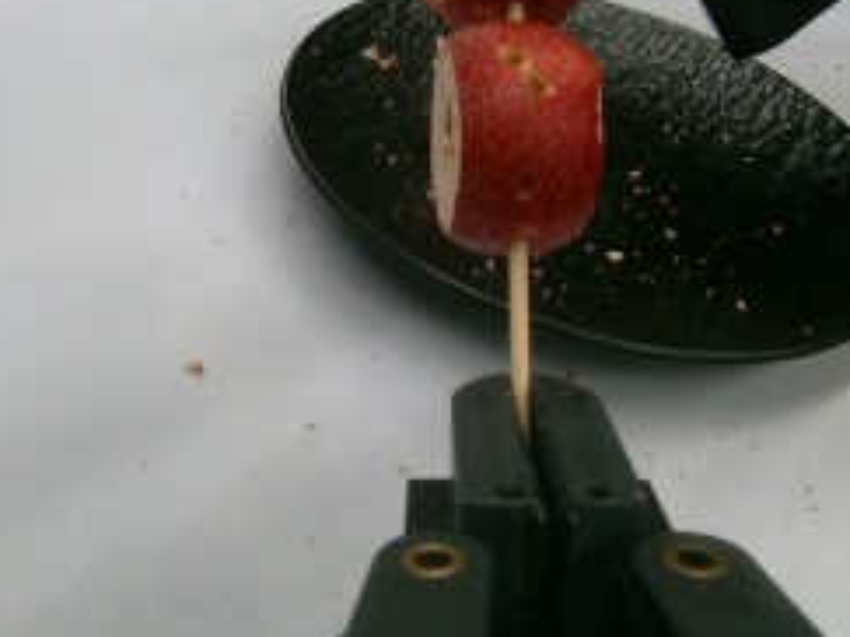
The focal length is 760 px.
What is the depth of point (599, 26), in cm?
31.2
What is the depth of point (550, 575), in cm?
8.2
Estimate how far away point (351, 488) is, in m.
0.170
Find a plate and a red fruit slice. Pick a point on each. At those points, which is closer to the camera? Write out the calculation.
Plate: pixel (743, 253), depth ≈ 23.7 cm
Red fruit slice: pixel (515, 103), depth ≈ 9.0 cm
Depths: 9.0 < 23.7
Closer: red fruit slice
